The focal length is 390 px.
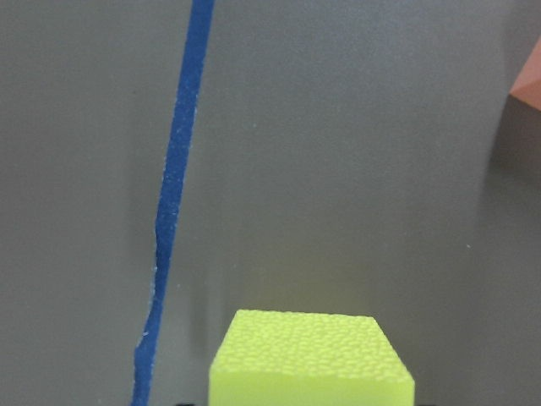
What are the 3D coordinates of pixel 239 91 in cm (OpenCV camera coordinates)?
(-1.4, -4.9, 17.3)

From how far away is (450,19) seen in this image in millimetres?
168

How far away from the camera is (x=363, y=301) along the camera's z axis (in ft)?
0.57

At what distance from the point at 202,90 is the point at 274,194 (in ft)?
0.18

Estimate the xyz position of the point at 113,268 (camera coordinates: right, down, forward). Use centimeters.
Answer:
(-7.1, 3.0, 17.7)

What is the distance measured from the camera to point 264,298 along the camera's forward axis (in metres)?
0.17

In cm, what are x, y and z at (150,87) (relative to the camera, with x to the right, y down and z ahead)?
(-5.4, -5.1, 17.4)

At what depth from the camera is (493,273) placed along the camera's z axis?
0.558 ft

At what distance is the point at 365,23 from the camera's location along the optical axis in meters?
0.17

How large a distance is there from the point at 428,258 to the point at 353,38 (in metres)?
0.10

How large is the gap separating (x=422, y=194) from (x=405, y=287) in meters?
0.04

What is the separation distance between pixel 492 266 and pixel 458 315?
0.03 meters

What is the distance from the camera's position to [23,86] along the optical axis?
0.582 ft

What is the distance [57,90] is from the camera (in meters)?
0.18

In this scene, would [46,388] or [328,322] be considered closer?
[328,322]

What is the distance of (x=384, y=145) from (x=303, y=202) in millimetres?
43

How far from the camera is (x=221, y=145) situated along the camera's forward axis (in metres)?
0.17

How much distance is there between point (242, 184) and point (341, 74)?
2.57 inches

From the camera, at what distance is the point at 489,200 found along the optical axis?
0.556ft
